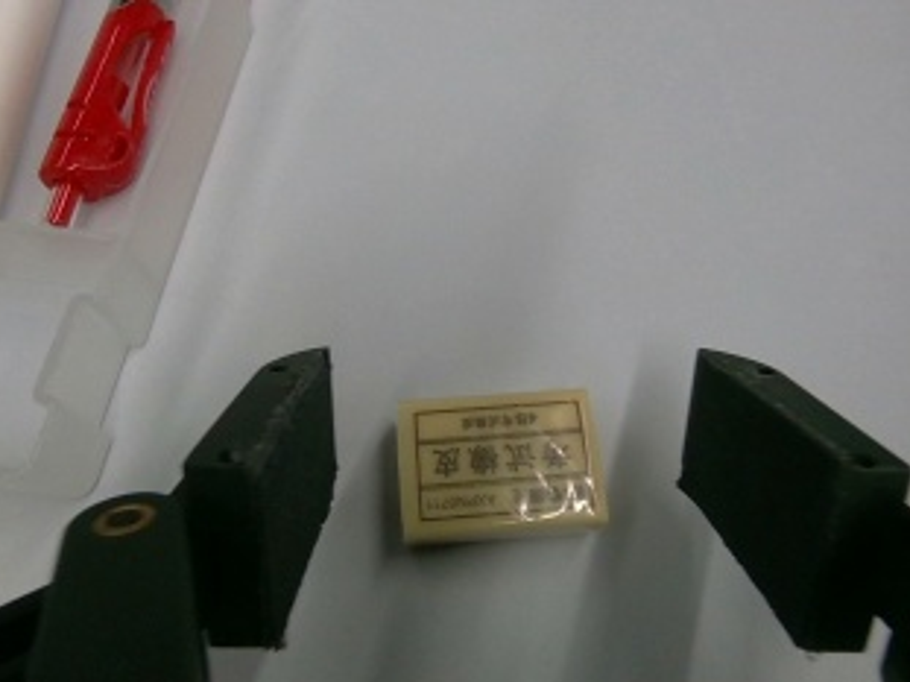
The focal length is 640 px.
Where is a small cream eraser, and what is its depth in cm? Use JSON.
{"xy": [504, 466], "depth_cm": 10.5}
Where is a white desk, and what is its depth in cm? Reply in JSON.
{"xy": [595, 177], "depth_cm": 14.1}
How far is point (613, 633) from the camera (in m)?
0.105
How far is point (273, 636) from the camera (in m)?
0.066
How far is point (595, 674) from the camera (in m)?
0.103
